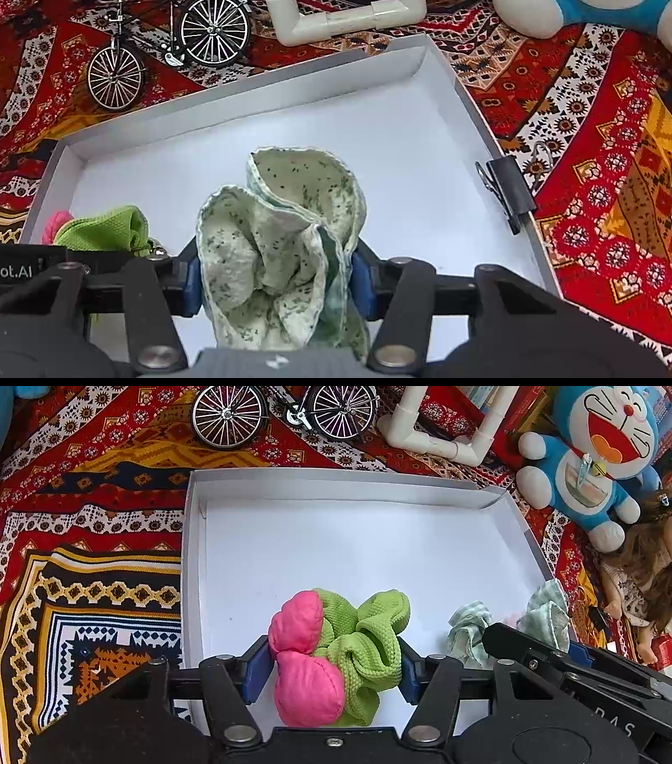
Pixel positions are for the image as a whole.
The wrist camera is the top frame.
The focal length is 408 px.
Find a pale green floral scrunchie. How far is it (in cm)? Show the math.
Position in the image: (278, 231)
Opposite edges: (199, 255), (353, 252)
Apparent span = √((353 − 199)² + (255 − 252)²) = 154 px
True span ≈ 4.6 cm
Distance = focal length × true span / apparent span = 408 × 4.6 / 154 = 12.2 cm
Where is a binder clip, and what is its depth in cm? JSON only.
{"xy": [508, 193], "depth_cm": 16.3}
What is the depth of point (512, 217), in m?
0.161
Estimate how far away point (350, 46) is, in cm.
33.3
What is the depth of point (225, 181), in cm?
26.6
